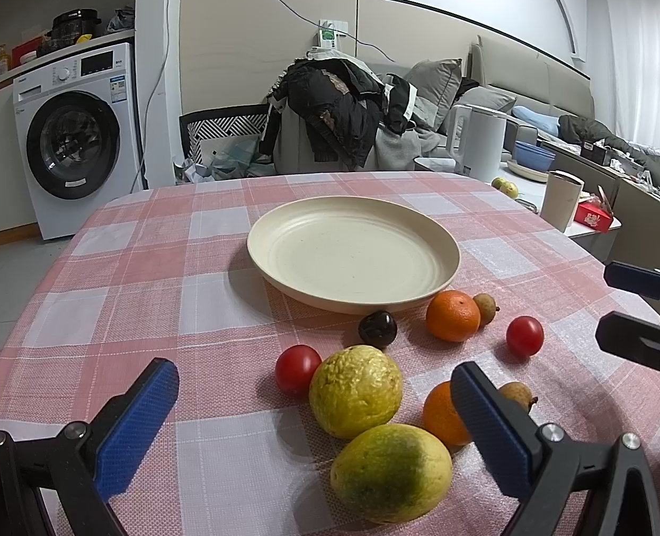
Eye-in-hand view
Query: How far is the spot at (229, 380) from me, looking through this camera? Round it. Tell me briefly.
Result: In camera coordinates, the spot at (229, 380) has a depth of 19 centimetres.
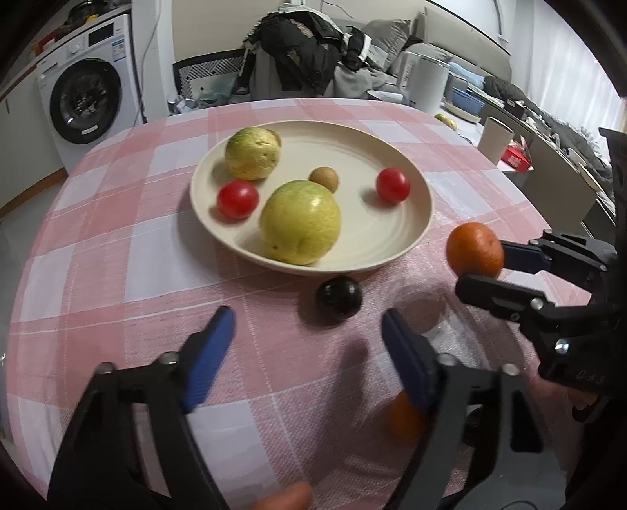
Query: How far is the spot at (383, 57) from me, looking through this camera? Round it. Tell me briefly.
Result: In camera coordinates, the spot at (383, 57) has a depth of 104 centimetres.
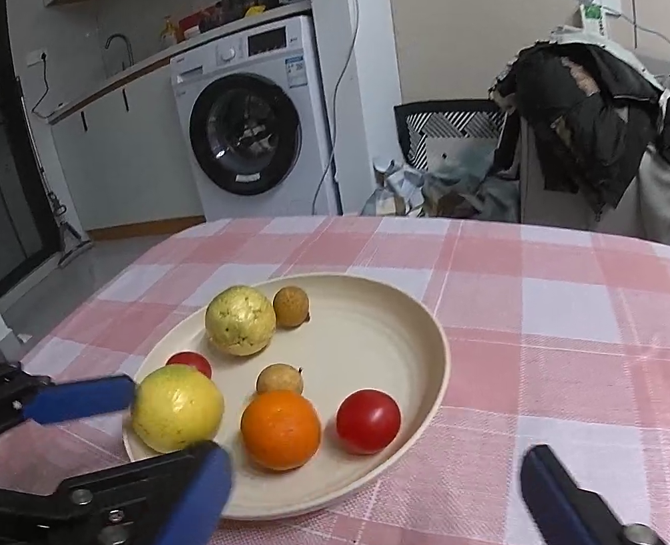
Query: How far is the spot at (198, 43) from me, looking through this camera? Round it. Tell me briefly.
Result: In camera coordinates, the spot at (198, 43) has a depth of 136 centimetres.
